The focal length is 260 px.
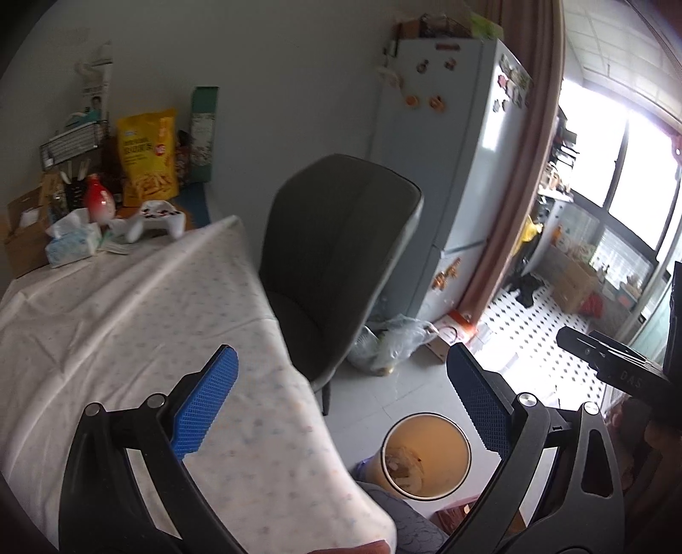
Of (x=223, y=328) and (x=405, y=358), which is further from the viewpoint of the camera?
(x=405, y=358)

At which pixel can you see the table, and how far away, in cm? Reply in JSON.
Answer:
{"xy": [128, 306], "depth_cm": 30.4}

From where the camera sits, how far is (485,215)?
102.2 centimetres

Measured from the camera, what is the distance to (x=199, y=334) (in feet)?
1.024

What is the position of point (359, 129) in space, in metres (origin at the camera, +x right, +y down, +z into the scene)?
(0.083, -0.645, 1.055)

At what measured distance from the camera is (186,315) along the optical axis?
0.333 m

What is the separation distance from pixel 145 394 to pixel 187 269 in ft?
0.822

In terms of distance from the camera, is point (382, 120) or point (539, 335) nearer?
point (382, 120)

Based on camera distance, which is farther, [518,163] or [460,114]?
[518,163]

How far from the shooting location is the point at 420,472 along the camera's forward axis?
608 millimetres

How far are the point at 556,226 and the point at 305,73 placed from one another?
8.739ft

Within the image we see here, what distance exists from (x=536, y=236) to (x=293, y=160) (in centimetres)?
172.1

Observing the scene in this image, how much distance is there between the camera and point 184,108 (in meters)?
0.665

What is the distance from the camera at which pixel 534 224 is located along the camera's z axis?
1.330m

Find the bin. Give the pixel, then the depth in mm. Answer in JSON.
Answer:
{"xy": [426, 456], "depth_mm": 627}

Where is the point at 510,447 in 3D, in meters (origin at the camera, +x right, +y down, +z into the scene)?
(0.051, 0.052, 0.053)

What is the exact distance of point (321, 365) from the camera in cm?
62.3

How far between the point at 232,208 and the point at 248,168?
0.175 meters

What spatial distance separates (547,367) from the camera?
1230 millimetres

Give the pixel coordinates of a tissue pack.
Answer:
(72, 242)
